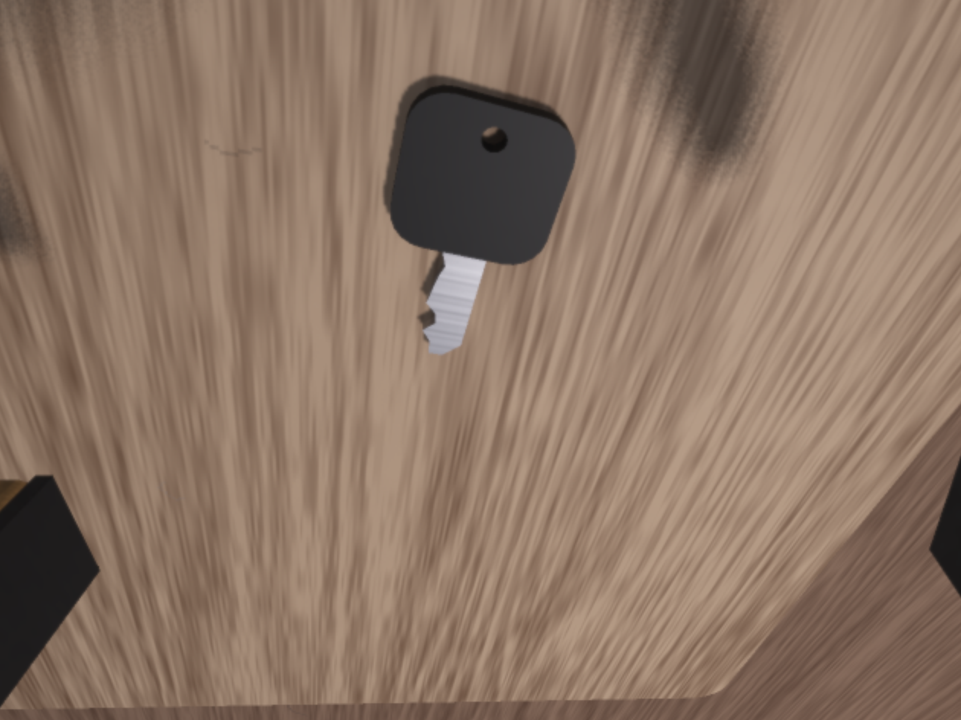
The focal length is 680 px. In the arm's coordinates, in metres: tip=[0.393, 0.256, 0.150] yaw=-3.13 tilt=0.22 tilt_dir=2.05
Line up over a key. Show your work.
Key: pixel (476, 192)
Spot straight below the gripper: (487, 274)
Gap right in the picture ≈ -0.001 m
Gap up in the picture ≈ 0.018 m
Picture right, in the arm's axes = (cos(yaw), sin(yaw)) = (cos(-3.13), sin(-3.13)) = (-1.000, -0.012)
Picture up, in the arm's axes = (-sin(yaw), cos(yaw)) = (0.012, -1.000)
Move = gap right * picture right + gap up * picture up = -0.001 * (-1.000, -0.012) + 0.018 * (0.012, -1.000) = (0.001, -0.018) m
New position = tip + move = (0.393, 0.256) + (0.001, -0.018) = (0.394, 0.238) m
Distance to move = sqrt(0.001^2 + (-0.018)^2) = 0.018 m
Lined up to begin with (within 0.02 m)? 0.018 < 0.02, so yes
